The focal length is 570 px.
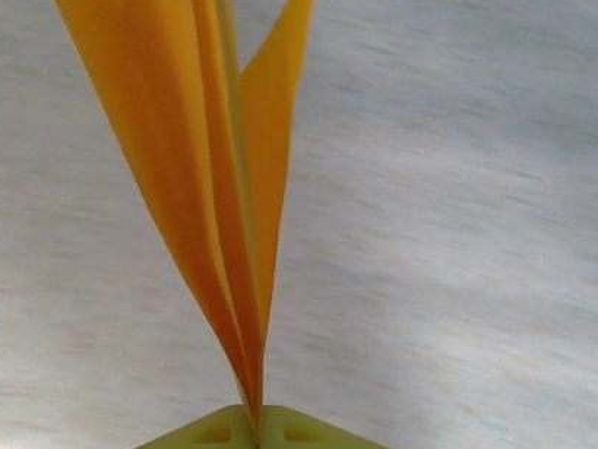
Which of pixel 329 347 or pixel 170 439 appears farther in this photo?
pixel 329 347

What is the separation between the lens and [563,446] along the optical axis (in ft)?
0.853

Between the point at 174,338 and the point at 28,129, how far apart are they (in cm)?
12.5

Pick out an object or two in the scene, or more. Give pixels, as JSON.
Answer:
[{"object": "paper plane", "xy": [177, 130]}]

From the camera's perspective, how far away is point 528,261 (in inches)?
10.42

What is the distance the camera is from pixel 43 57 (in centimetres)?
27.2

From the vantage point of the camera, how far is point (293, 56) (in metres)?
0.271

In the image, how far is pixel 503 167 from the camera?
0.267m

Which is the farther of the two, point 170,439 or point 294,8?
point 294,8

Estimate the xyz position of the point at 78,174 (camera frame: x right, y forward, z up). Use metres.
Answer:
(-0.107, 0.269, 0.024)

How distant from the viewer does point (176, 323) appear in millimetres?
265

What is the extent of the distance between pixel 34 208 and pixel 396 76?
18.4 centimetres

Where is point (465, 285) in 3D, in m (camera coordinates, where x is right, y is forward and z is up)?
(0.074, 0.264, -0.028)

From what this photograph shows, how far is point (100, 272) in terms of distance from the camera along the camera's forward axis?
267 millimetres

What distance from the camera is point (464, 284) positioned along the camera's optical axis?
26.4cm

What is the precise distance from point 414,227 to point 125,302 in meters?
0.139

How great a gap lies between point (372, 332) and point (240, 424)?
0.614ft
